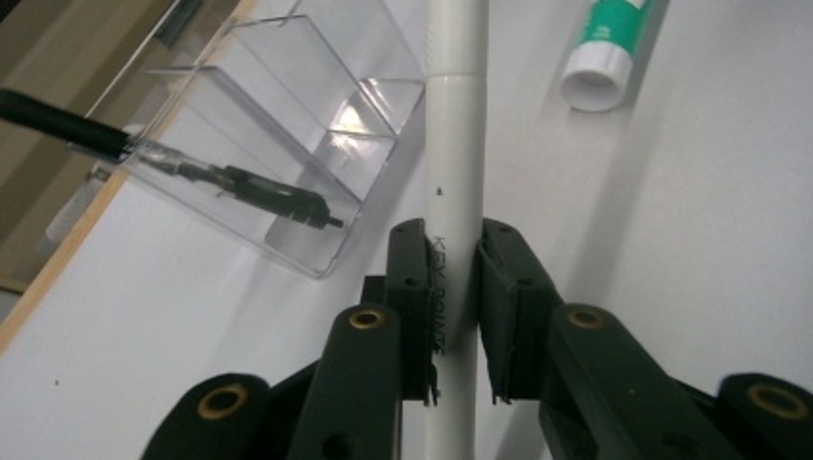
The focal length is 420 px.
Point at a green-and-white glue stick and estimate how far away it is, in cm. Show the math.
Pixel: (603, 56)
Edges: (579, 43), (634, 61)
Span in pixels = sqrt((634 - 579)^2 + (61 - 43)^2) = 58 px
Actual span: about 2.2 cm
Depth = focal length * actual span / span in pixels = 420 * 2.2 / 58 = 15.9 cm
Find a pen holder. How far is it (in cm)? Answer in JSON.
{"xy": [292, 110], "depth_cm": 16.4}
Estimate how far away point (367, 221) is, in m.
0.210
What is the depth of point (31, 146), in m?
1.115
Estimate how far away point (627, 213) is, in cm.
15.2
